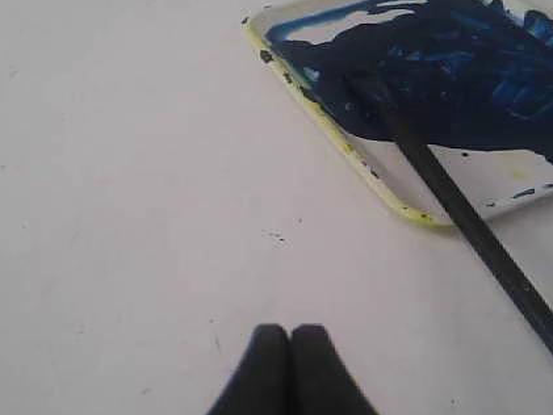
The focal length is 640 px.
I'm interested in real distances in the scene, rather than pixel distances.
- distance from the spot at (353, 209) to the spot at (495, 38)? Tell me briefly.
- About 199 millimeters.
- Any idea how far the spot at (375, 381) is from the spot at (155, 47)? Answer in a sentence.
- That's roughly 316 millimeters.
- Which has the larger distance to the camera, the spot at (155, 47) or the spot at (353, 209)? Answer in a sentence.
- That would be the spot at (155, 47).
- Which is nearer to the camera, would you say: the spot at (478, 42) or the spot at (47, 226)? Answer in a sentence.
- The nearer one is the spot at (47, 226).
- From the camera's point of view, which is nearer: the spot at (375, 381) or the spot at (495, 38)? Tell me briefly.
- The spot at (375, 381), I think.
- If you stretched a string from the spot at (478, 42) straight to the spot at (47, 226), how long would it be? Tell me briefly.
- Looks like 306 millimeters.
